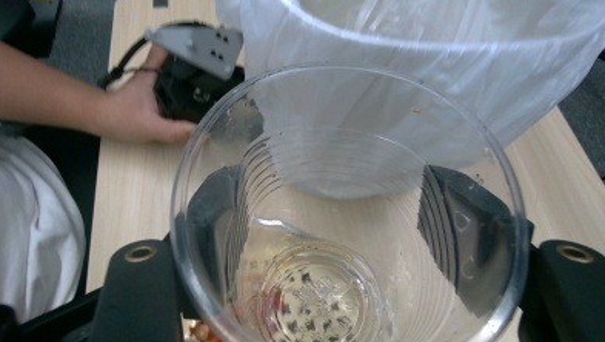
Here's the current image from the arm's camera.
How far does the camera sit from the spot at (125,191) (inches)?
Looks like 14.5 inches.
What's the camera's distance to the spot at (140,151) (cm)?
About 38.9 centimetres from the camera.
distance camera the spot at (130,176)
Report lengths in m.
About 0.376 metres.
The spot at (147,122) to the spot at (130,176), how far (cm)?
roughly 8.3 centimetres
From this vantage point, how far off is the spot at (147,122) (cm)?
The camera is 32.9 centimetres from the spot at (147,122).
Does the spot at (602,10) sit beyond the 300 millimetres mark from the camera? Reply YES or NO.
NO
